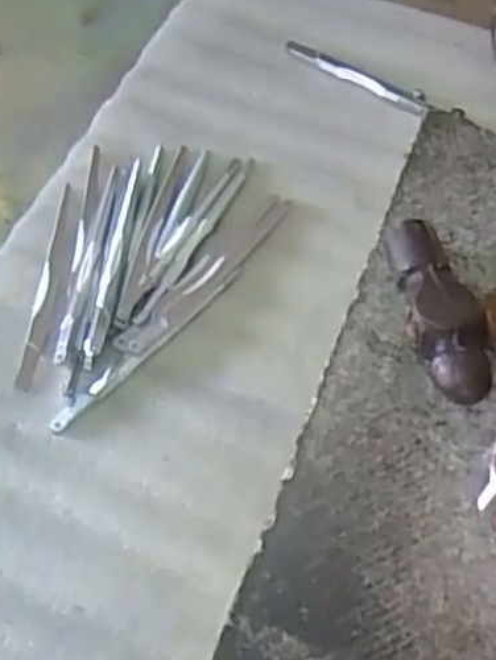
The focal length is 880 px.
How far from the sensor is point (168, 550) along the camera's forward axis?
12.36 inches

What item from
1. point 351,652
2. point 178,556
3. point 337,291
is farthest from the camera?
point 337,291

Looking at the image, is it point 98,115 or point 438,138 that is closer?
point 438,138

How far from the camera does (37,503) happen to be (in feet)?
1.058

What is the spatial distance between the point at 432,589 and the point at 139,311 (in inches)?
6.29

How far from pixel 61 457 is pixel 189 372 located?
0.193ft

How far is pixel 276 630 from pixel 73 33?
1.095 feet

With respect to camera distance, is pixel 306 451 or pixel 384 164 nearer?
pixel 306 451

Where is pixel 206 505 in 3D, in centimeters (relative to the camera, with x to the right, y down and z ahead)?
(-1.5, 6.2, 32.2)

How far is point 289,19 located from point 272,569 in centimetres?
30.3

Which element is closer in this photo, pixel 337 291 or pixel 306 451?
pixel 306 451

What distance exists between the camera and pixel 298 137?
414 mm

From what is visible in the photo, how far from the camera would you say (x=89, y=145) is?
1.349ft

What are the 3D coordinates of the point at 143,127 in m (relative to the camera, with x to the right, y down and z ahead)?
(-0.051, -0.098, 0.417)

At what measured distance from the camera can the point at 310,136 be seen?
0.415m

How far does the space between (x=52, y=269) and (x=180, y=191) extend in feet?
0.227

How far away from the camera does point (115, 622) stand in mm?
303

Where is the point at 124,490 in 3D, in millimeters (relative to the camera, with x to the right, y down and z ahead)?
(-45, 58, 325)

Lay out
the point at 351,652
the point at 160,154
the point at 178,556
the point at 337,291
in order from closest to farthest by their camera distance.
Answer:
the point at 351,652
the point at 178,556
the point at 337,291
the point at 160,154

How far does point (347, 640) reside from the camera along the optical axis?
0.249m

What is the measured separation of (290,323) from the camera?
36.4 cm

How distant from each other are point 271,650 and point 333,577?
26 millimetres

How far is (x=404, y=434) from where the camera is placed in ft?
0.917
